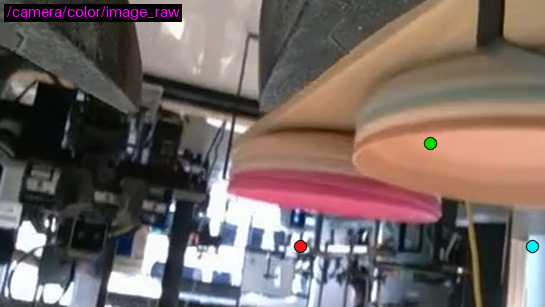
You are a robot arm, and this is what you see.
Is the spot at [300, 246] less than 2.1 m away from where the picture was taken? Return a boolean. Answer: false
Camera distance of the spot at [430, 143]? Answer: 0.361 m
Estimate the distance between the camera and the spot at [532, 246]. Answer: 5.508 m
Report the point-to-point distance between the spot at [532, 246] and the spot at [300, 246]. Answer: 2.788 m
